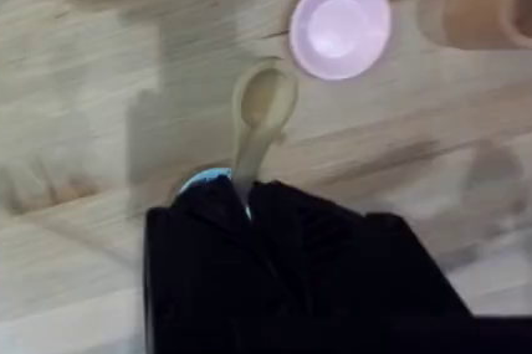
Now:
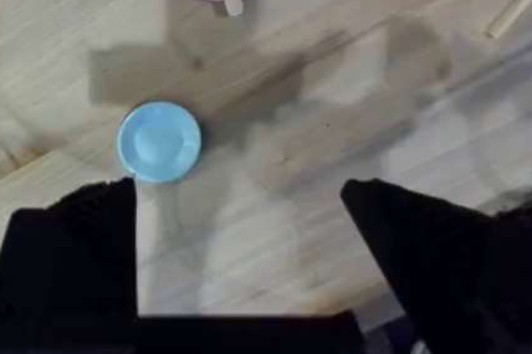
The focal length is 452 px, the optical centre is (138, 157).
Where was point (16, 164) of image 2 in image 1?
[54, 199]
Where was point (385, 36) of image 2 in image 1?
[472, 157]
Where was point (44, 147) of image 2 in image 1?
[92, 187]
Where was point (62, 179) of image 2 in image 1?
[103, 227]
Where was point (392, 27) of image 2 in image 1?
[480, 150]
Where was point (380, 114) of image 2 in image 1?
[449, 235]
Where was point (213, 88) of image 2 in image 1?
[291, 167]
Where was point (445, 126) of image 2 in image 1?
[507, 261]
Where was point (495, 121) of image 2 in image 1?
out of view
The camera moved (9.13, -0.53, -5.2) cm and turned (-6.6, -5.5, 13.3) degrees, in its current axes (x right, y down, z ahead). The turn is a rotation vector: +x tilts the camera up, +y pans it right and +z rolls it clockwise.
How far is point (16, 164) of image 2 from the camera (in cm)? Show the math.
Match in image 1: (54, 199)
Lens distortion: small
Corrected for the turn = (54, 199) rotated by (6.6, 5.5, -13.3) degrees = (104, 160)
Disparity in x = 104 − 16 = 88 px
Pixels from centre = 104 − 138 = -34 px
Depth = (focal length × move right − pixels from centre × move ahead) ÷ disparity = (452 × 9.13 − (-34) × (-5.2)) ÷ 88 = (4126.76 − 176.8) ÷ 88 = 3949.96 ÷ 88 = 44.9 cm
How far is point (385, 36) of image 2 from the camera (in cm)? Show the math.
Match in image 1: (472, 157)
Lens distortion: small
Corrected for the turn = (472, 157) rotated by (6.6, 5.5, -13.3) degrees = (534, 13)
Disparity in x = 534 − 385 = 149 px
Pixels from centre = 534 − 138 = 396 px
Depth = (focal length × move right − pixels from centre × move ahead) ÷ disparity = (452 × 9.13 − 396 × (-5.2)) ÷ 149 = (4126.76 − (-2059.2)) ÷ 149 = 6185.96 ÷ 149 = 41.5 cm
